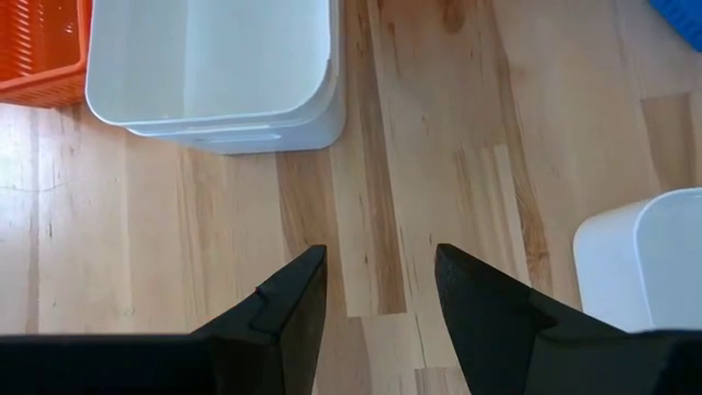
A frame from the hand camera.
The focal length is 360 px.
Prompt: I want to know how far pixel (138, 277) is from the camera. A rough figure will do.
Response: about 29 cm

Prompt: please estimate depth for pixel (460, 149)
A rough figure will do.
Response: about 27 cm

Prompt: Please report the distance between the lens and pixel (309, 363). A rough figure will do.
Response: about 8 cm

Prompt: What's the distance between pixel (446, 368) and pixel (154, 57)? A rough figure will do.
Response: about 30 cm

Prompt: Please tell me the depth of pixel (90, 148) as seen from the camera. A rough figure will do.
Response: about 31 cm

